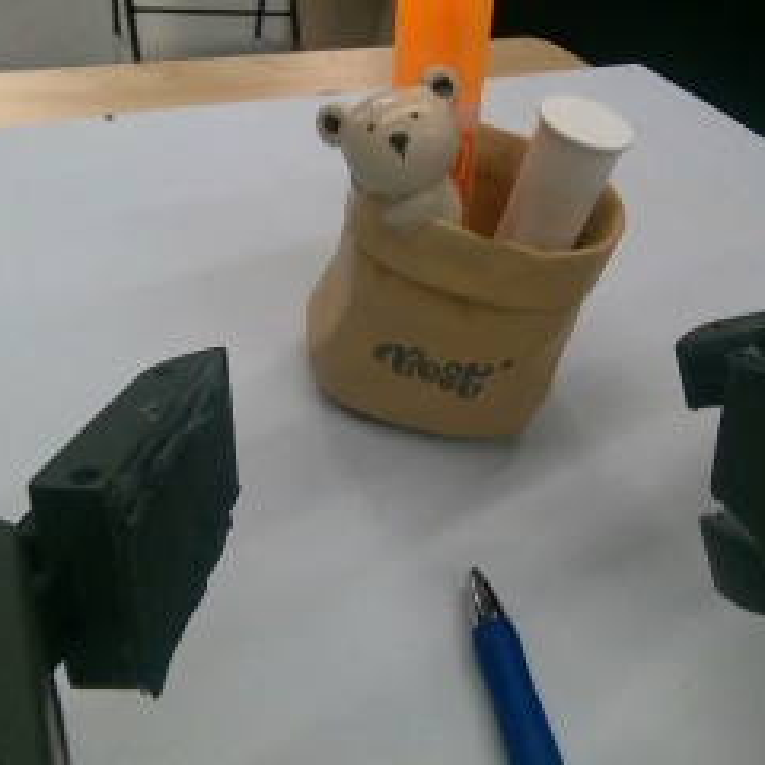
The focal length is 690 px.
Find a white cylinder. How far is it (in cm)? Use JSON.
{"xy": [584, 135], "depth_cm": 18.0}
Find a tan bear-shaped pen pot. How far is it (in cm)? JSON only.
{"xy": [444, 307], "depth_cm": 18.6}
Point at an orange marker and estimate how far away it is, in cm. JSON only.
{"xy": [447, 33], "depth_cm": 18.2}
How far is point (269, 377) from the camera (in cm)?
23.3
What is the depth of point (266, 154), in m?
0.334
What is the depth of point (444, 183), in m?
0.173
